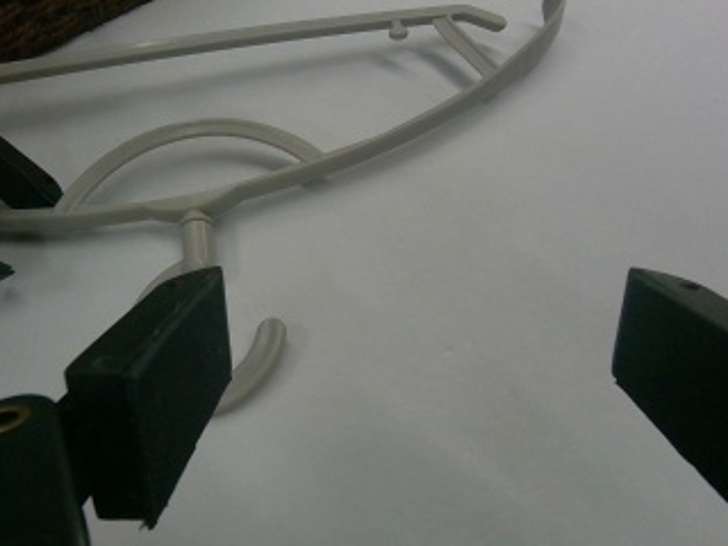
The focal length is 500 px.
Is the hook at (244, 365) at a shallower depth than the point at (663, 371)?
no

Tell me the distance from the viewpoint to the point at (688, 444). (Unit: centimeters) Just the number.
8.1

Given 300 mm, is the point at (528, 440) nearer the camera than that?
yes

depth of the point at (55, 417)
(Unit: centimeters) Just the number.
6.2

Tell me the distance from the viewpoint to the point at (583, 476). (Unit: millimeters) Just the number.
164

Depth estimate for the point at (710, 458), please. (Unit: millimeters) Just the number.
76

